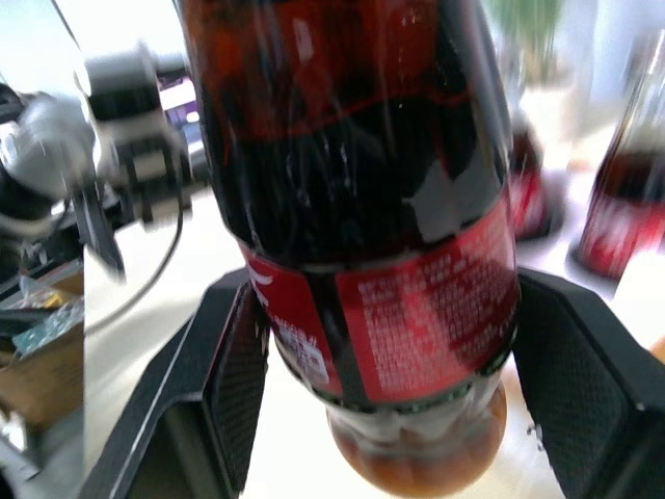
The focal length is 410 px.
- Of point (618, 297) and point (435, 361), which is a longer way from the camera?
- point (618, 297)
- Point (135, 94) — depth, in millimetres? Roughly is fine.
- 248 mm
- What's the distance from my viewpoint to point (323, 324), in millimetres? Roughly is fine.
- 62 mm
- camera to point (479, 368) distance pls
Measure in millimetres. Roughly is fine.
- 69 mm
- Where along the depth axis is point (493, 220), counting from the camera, in millimetres? Roughly is fine.
- 61 mm
- camera to point (480, 304) distance pls
Measure in millimetres. Roughly is fine.
- 64 mm
